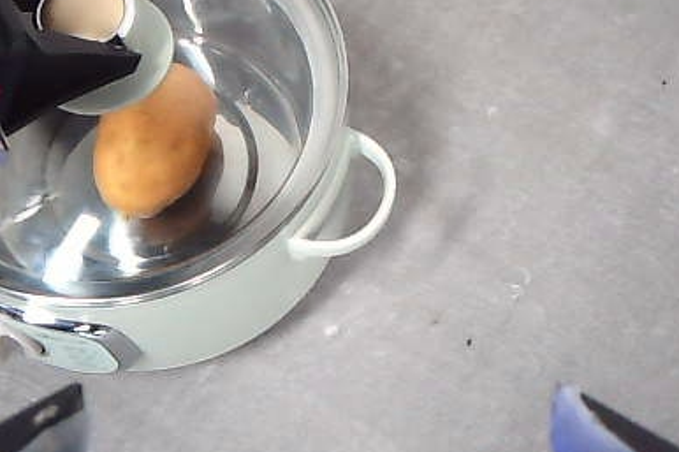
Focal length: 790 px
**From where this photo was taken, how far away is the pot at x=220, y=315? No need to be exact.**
41 cm

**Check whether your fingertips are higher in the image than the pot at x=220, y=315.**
No

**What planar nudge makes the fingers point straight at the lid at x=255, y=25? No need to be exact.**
Left by 4 cm, up by 3 cm

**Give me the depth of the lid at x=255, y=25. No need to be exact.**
45 cm

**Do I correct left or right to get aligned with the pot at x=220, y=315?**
Left

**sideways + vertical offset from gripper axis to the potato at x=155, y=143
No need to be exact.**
Left by 9 cm, down by 3 cm

